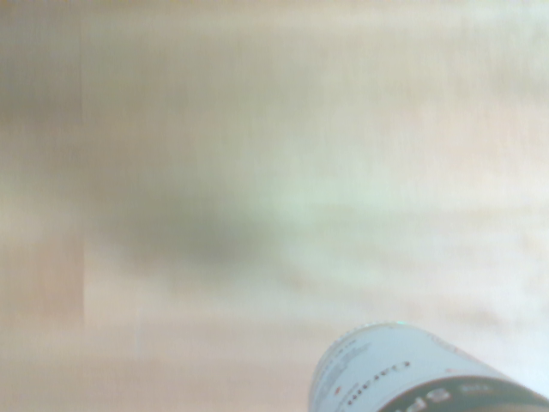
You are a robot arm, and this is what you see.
The spot at <34, 299> is at a depth of 22.8 cm.
The direct distance between the spot at <48, 189> and the spot at <41, 315> works out to 5.5 cm.
The estimated depth of the spot at <81, 328> from the camera is 22.7 cm.
The depth at the spot at <41, 315> is 22.8 cm.
A straight line from the spot at <34, 299> to the spot at <81, 328> would be 2.4 cm long.
The image puts the spot at <88, 194> at a depth of 22.9 cm.
The real-world distance between the spot at <88, 194> and the spot at <335, 147> is approximately 11.1 cm.
The depth of the spot at <48, 189> is 23.0 cm.
